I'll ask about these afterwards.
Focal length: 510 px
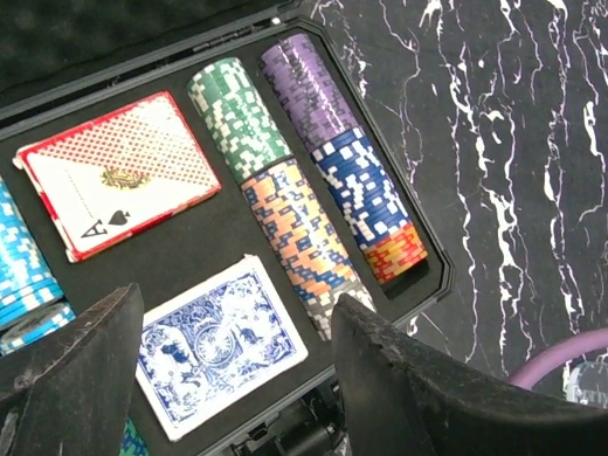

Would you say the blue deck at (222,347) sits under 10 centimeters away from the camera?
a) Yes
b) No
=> b
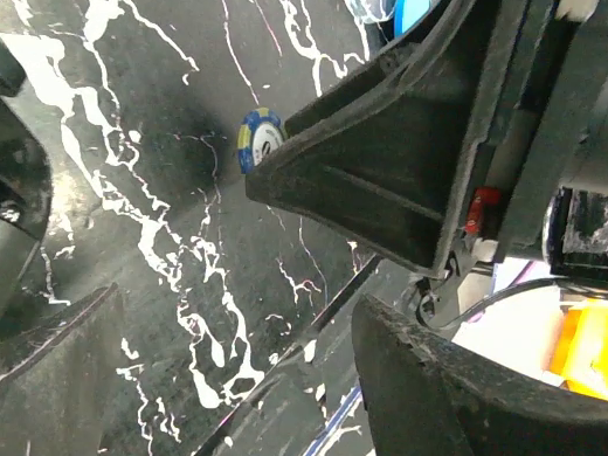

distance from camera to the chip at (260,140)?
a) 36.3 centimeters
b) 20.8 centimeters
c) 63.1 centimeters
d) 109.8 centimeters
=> b
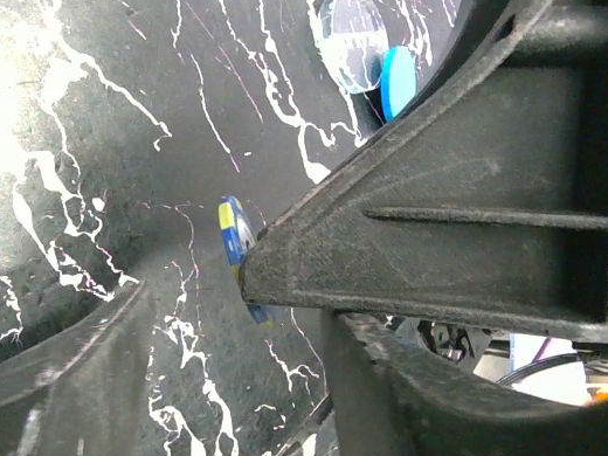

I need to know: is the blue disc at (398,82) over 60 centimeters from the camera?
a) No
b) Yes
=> a
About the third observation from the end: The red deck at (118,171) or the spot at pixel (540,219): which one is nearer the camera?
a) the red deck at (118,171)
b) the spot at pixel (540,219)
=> a
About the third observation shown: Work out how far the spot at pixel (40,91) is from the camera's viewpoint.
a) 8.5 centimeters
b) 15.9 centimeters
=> b
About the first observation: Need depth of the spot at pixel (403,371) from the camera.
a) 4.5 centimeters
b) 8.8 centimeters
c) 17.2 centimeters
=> b
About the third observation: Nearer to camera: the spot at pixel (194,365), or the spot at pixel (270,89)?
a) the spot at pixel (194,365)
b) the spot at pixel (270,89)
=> a
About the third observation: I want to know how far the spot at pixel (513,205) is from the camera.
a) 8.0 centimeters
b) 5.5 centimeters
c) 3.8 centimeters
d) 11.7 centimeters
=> d
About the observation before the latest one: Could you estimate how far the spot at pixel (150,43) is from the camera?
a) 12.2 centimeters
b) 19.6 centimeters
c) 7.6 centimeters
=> b
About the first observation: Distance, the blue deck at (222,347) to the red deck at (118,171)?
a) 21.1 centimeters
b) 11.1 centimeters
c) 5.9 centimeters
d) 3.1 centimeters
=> b
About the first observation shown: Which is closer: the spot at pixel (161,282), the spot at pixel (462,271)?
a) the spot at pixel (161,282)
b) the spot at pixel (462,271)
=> a
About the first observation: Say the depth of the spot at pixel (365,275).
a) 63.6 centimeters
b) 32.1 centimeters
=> b
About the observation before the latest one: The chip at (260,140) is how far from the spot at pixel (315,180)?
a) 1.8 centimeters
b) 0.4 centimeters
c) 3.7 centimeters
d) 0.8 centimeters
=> c
